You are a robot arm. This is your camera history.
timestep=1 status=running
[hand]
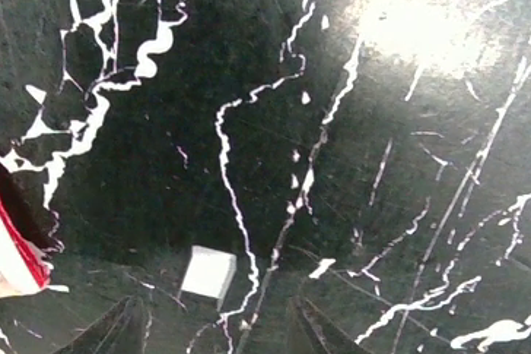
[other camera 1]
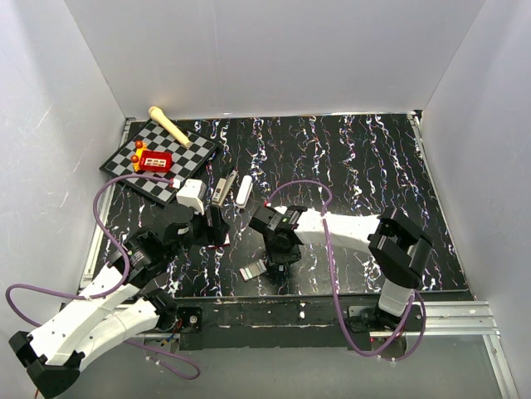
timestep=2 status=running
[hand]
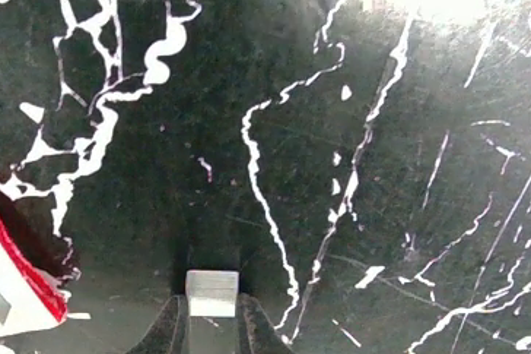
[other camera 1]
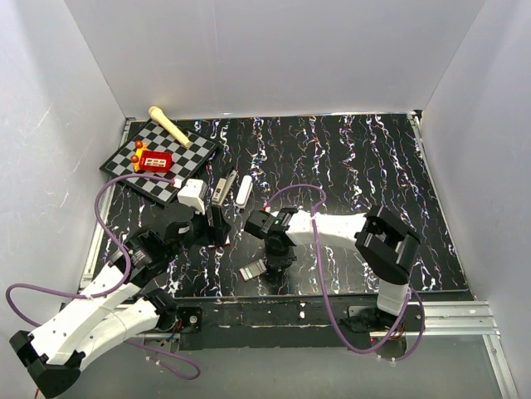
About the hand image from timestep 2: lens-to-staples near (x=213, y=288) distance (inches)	6
